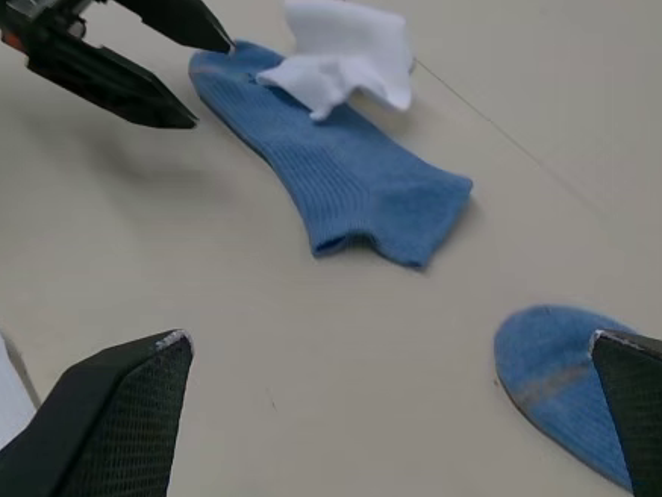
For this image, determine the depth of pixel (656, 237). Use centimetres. 30.0 centimetres
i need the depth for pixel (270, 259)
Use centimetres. 26.6 centimetres
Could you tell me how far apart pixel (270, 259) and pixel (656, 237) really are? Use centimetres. 19.7 centimetres
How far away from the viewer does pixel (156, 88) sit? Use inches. 10.8 inches
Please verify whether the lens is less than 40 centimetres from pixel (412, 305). Yep
